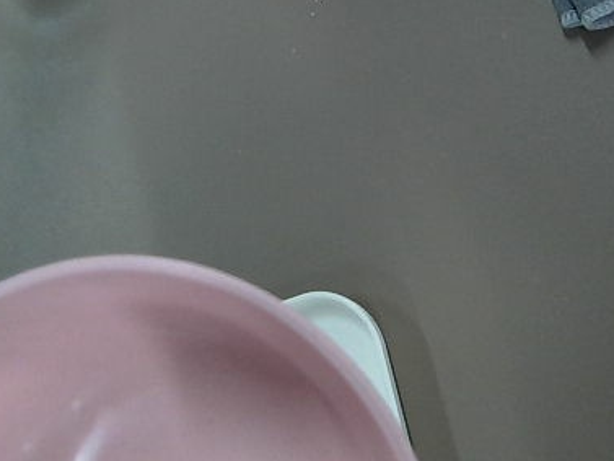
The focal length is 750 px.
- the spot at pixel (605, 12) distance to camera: 30.7 centimetres
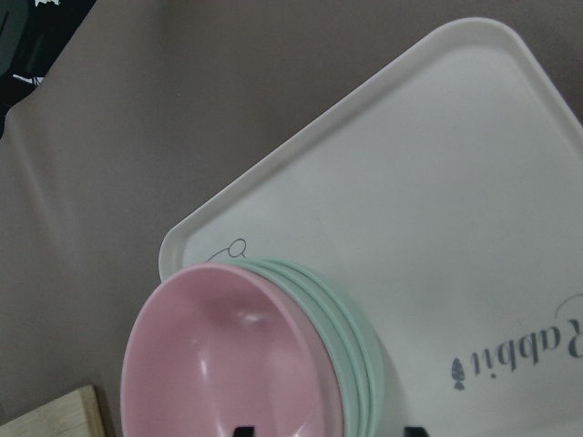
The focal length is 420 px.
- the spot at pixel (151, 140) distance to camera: 39.2 centimetres
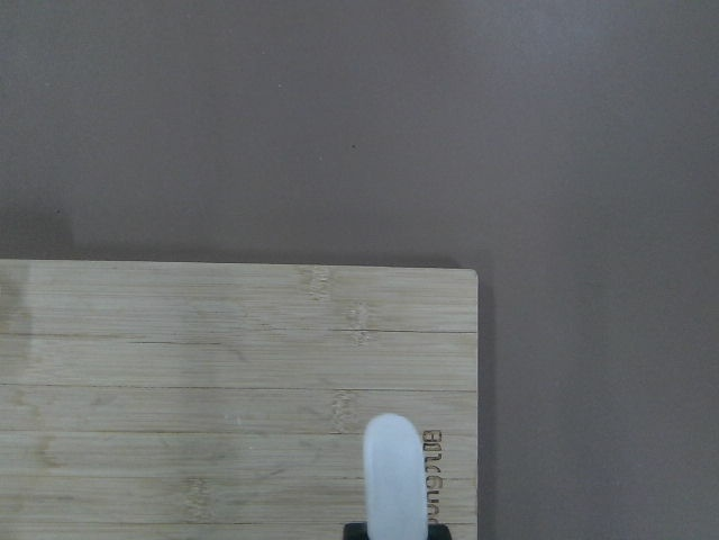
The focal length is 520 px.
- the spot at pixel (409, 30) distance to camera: 30.4 centimetres
